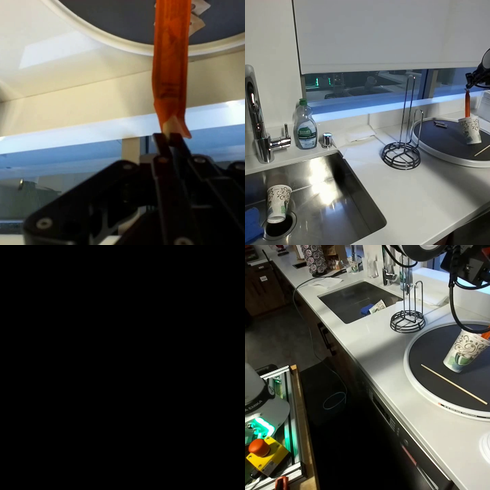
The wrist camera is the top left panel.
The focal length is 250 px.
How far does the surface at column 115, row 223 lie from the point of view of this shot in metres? About 0.114 m.
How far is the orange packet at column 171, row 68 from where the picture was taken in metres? 0.172 m or so.
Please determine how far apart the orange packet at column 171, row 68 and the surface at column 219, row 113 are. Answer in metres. approx 0.317 m
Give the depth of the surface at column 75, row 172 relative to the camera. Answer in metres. I'd estimate 0.838 m.
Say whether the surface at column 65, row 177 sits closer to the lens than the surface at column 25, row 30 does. No
